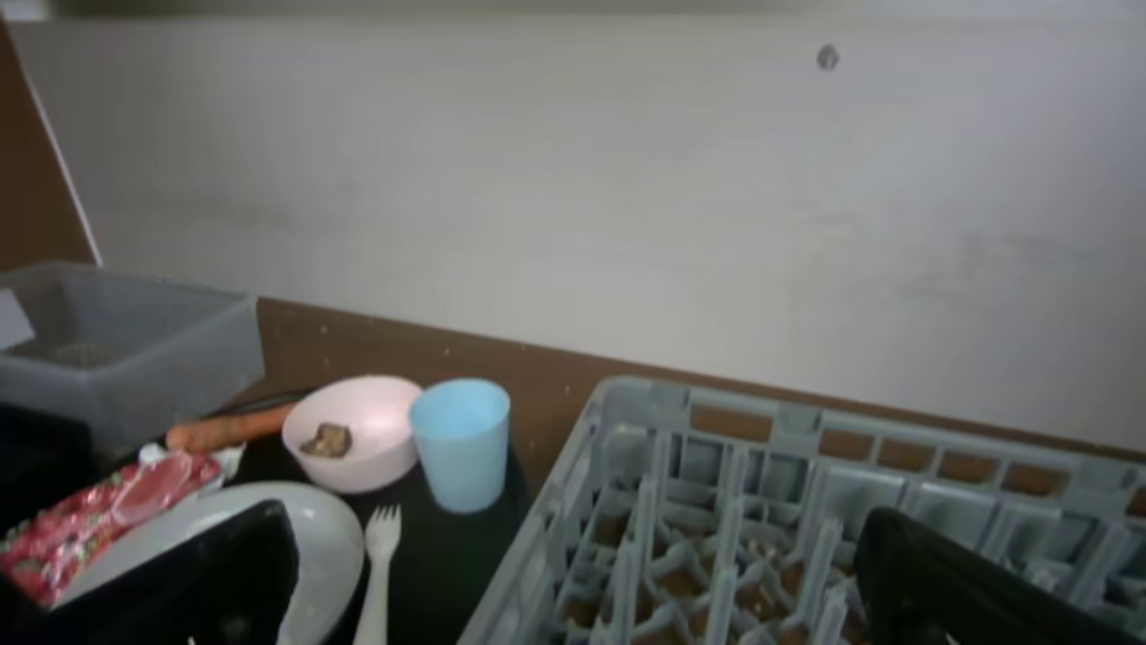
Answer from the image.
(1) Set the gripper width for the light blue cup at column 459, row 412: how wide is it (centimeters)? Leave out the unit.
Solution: 7
